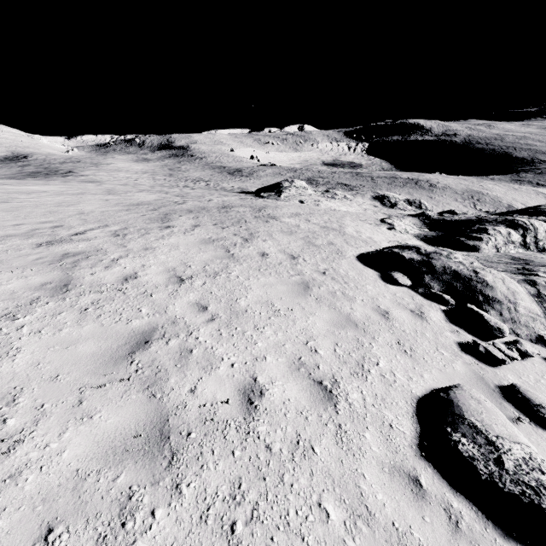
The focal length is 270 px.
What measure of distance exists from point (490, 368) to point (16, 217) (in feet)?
48.2

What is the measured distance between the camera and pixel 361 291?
7.58 m

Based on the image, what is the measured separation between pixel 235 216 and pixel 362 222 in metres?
11.0

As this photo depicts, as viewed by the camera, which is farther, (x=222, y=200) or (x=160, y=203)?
(x=222, y=200)

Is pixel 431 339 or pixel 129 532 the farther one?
pixel 431 339

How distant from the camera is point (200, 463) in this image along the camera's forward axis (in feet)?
9.07

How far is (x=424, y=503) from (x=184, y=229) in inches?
406

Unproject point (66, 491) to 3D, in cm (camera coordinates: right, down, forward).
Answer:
(-179, 190, 238)

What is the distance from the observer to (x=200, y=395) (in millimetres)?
3512

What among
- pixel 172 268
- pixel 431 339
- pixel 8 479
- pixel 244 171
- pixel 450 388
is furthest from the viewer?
pixel 244 171

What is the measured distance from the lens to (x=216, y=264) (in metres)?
7.59

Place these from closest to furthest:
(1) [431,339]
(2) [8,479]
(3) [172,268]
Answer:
(2) [8,479], (1) [431,339], (3) [172,268]

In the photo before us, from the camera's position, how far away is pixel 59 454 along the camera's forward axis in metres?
2.64

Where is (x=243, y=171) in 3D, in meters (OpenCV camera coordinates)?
(-8.03, -27.57, 74.44)

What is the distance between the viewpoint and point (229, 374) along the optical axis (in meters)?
3.91

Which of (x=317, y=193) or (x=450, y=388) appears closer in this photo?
(x=450, y=388)

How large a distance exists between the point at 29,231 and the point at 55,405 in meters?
7.68

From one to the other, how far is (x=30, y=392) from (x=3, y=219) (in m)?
9.27

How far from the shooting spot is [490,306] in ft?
25.6

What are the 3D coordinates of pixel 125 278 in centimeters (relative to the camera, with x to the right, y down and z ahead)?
(-327, 12, 607)

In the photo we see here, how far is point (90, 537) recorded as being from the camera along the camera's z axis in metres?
2.14

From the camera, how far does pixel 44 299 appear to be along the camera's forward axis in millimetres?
4910

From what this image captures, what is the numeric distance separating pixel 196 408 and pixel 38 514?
1509mm
